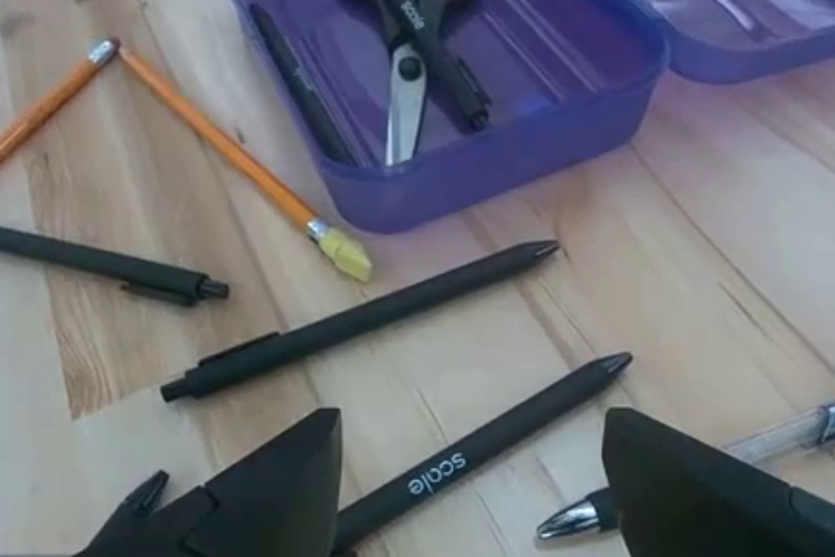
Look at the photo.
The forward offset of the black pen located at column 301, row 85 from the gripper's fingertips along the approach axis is 20.0 centimeters.
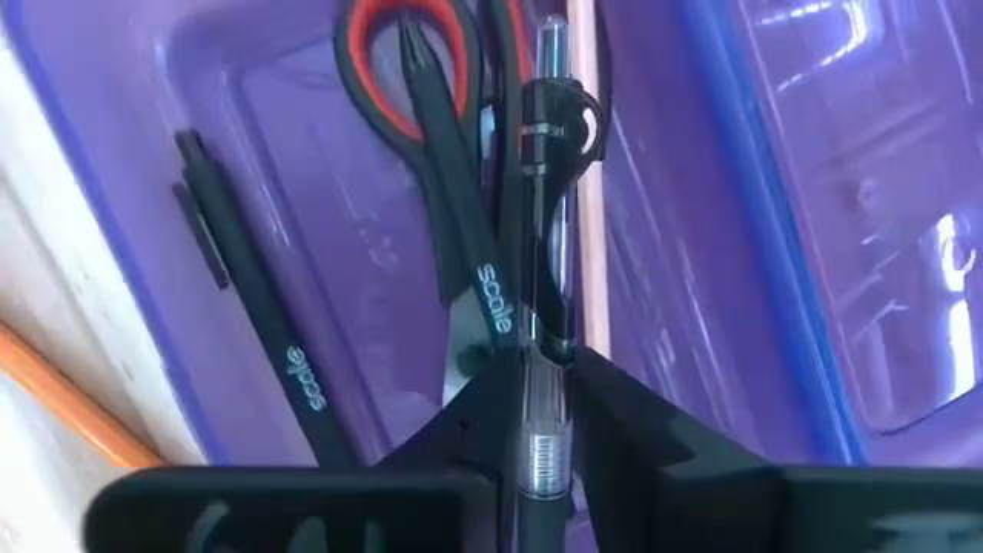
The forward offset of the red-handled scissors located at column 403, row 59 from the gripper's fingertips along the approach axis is 4.9 centimeters.
